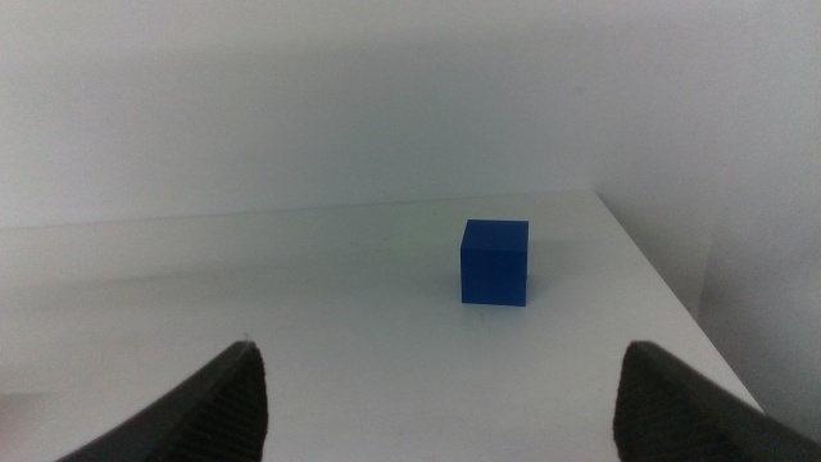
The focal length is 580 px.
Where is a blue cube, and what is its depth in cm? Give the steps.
Pixel: (494, 241)
Edges: (492, 303), (495, 221)
Span in the image = sqrt((495 - 492)^2 + (303 - 221)^2) = 82 px
Real span: about 6.7 cm
Depth = focal length * real span / span in the image = 580 * 6.7 / 82 = 47.4 cm
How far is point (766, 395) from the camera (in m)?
0.577
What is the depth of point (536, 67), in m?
0.592
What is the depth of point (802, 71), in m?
0.514
